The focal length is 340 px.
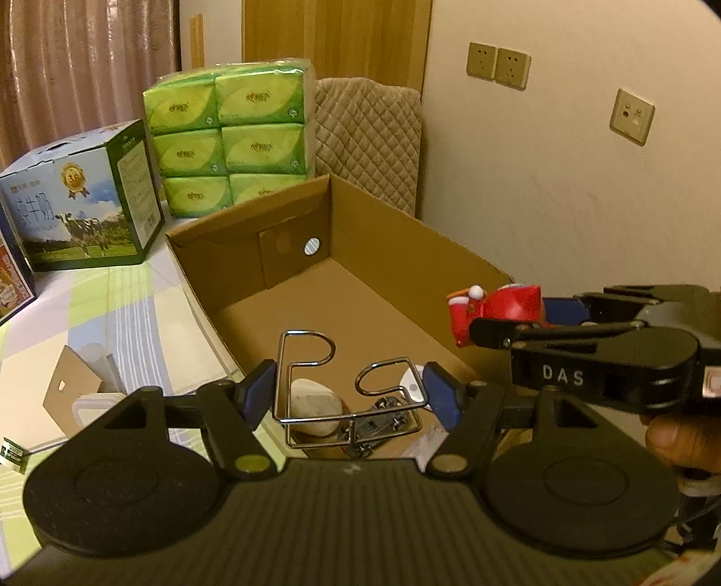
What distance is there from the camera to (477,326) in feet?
0.635

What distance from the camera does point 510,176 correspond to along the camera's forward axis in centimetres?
70.9

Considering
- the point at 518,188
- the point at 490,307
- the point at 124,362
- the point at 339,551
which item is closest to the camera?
the point at 339,551

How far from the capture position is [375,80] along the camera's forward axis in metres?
0.706

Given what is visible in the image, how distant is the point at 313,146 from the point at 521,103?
1.591ft

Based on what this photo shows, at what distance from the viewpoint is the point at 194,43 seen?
695 millimetres

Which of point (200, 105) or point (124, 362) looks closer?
point (124, 362)

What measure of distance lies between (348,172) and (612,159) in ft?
1.924

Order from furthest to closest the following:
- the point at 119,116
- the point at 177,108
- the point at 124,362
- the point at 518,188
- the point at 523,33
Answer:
the point at 119,116 → the point at 518,188 → the point at 523,33 → the point at 177,108 → the point at 124,362

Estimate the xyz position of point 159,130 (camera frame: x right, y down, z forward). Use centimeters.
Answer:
(-30.5, -24.5, 43.0)

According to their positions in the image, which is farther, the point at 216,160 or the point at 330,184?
the point at 216,160

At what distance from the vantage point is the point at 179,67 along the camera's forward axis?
983 mm

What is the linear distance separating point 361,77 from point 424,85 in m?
0.246

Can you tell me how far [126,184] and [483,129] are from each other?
29.99 inches

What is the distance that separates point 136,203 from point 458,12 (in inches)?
32.46

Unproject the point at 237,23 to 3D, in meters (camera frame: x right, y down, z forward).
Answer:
(-0.224, -0.512, 0.480)

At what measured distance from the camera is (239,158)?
470 mm

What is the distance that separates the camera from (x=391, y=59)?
692 mm

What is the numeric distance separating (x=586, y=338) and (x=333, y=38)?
735 mm

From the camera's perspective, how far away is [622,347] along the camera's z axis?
0.305ft

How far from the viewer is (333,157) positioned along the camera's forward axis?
69.7 cm

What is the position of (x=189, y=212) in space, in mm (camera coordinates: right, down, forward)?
(-284, -126, 534)

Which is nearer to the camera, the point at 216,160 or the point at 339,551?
the point at 339,551
